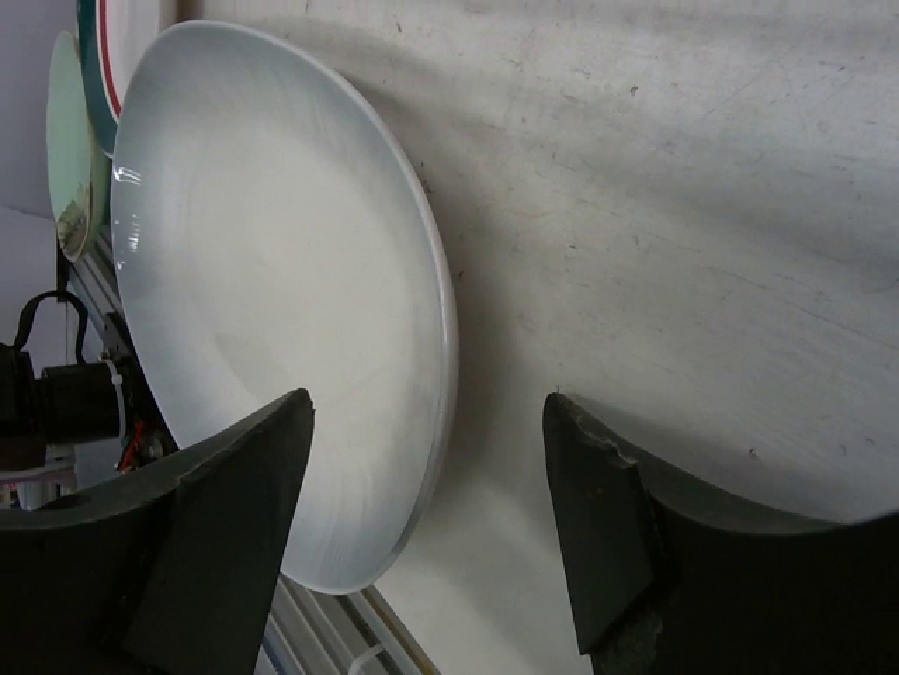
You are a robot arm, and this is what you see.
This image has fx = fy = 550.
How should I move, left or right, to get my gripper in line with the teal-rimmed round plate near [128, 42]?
left
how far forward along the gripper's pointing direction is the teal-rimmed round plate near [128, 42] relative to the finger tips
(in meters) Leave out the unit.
0.326
